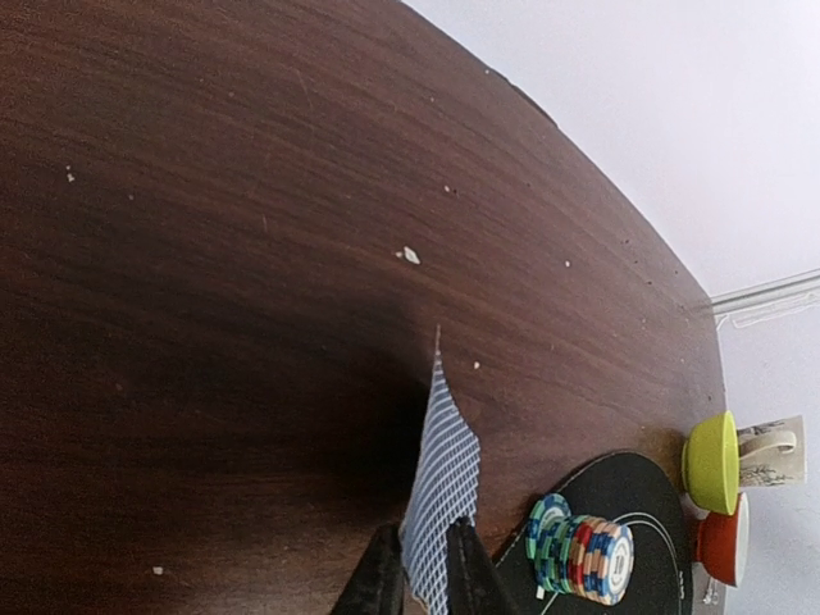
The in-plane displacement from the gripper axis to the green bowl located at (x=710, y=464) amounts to 0.27 m to the right and 0.18 m down.
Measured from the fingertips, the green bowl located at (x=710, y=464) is 0.38 m away.
